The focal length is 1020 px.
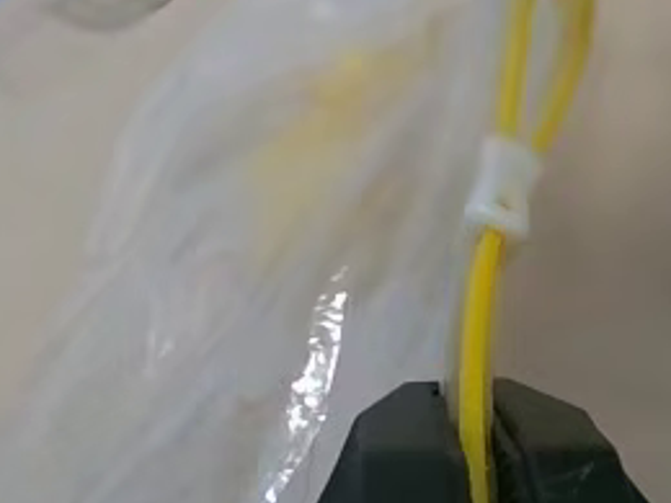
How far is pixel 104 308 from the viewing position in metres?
0.24

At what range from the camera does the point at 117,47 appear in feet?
1.30

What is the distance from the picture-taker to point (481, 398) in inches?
3.43

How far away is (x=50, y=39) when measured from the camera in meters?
0.45

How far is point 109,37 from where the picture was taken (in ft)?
1.34
